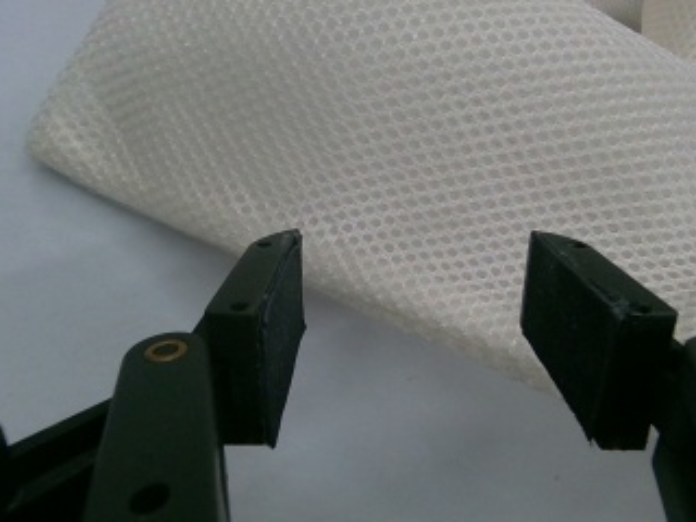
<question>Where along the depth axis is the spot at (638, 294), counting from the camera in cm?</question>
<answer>7.5 cm.</answer>
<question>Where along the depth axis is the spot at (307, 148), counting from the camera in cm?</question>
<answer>16.7 cm.</answer>
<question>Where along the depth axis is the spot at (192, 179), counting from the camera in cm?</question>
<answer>16.6 cm.</answer>
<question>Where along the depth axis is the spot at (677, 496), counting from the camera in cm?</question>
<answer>6.3 cm.</answer>
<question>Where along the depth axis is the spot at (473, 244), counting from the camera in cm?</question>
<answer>16.6 cm.</answer>
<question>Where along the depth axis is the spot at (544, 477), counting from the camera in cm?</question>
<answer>17.5 cm.</answer>
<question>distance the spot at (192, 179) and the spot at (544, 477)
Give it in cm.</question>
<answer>16.9 cm.</answer>
